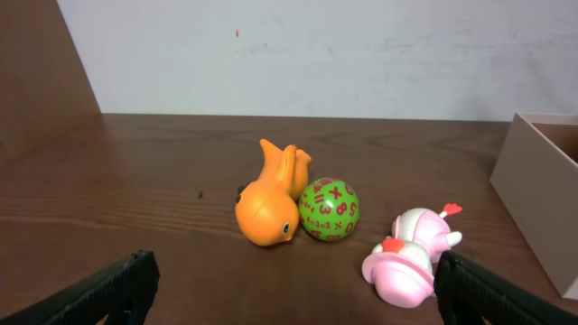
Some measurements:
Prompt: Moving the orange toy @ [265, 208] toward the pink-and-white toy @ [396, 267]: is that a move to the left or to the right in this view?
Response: right

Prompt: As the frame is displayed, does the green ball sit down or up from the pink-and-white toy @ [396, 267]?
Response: up

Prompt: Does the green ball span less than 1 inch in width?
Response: no

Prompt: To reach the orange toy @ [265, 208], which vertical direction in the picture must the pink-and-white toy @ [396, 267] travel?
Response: up

